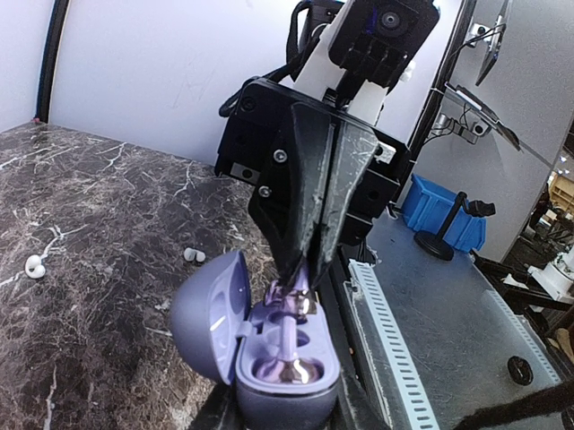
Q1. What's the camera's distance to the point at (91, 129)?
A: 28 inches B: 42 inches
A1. A

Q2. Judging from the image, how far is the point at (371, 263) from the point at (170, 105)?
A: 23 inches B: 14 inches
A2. A

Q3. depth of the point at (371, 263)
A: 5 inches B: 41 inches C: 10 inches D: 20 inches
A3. D

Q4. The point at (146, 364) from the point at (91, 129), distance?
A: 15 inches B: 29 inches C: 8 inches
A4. B

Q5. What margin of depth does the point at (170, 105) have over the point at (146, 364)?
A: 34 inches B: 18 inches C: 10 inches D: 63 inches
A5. B

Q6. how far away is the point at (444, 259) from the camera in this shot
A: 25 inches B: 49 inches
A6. A

